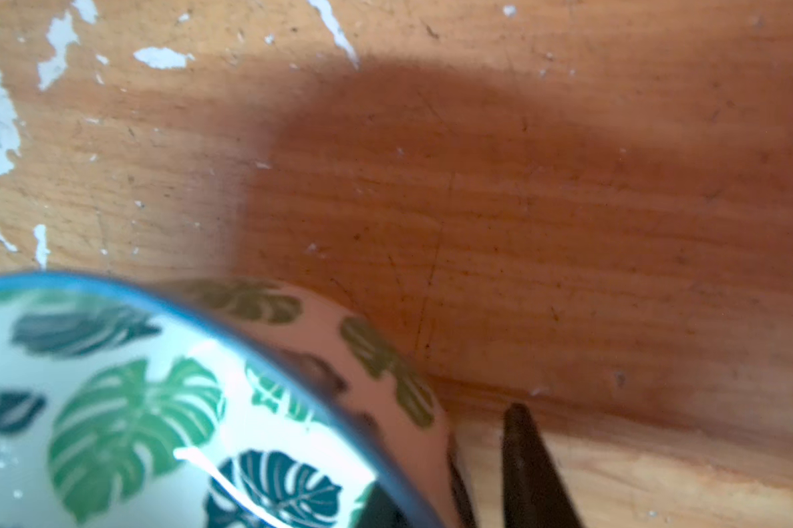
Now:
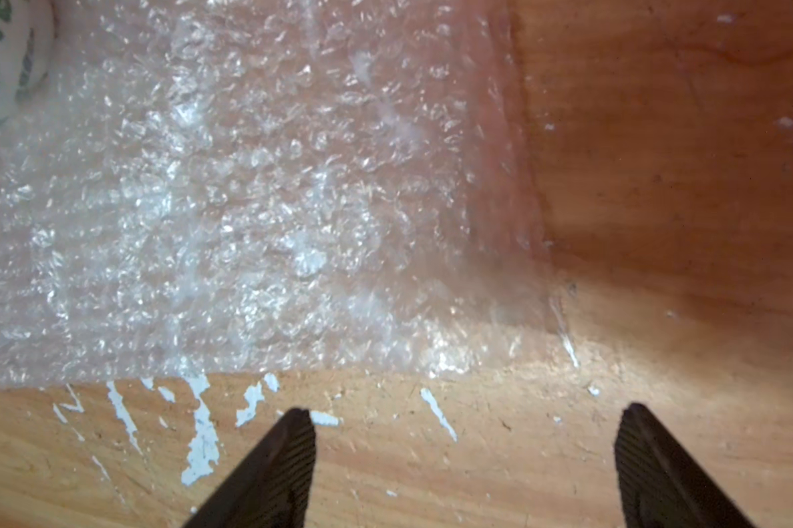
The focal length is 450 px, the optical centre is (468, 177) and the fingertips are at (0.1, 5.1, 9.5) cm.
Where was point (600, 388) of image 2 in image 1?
out of view
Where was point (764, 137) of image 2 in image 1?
out of view
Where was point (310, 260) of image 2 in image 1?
out of view
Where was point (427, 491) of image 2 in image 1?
[315, 156]
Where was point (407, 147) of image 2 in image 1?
out of view
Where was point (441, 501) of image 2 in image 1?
[333, 168]
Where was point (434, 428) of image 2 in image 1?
[326, 53]
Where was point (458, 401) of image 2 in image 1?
[363, 1]
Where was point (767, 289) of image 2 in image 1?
out of view
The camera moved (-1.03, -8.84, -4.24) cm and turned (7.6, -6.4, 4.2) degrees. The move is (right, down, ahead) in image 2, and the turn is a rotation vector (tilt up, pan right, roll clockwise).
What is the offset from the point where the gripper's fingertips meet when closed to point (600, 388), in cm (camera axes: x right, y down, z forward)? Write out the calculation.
Same point in image 1: out of view, so can't triangulate
Depth: about 13.0 cm
Right of the camera: about 3.8 cm
Down from the camera: about 5.7 cm
From the fingertips = (right, down, depth) - fingertips = (3.8, 5.7, 13.0) - (0.1, 5.1, 9.5) = (3.7, 0.6, 3.5) cm
Between the fingers? no
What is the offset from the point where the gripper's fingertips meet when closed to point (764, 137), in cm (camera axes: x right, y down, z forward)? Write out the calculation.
Same point in image 1: out of view, so can't triangulate
Depth: about 10.9 cm
Right of the camera = (x - centre x) * depth / focal length = (764 - 468) * 10.9 / 450 = 7.2 cm
Down from the camera = (y - centre y) * depth / focal length = (137 - 177) * 10.9 / 450 = -1.0 cm
From the fingertips = (right, down, depth) - fingertips = (7.2, -1.0, 10.9) - (0.1, 5.1, 9.5) = (7.1, -6.1, 1.4) cm
Between the fingers? no
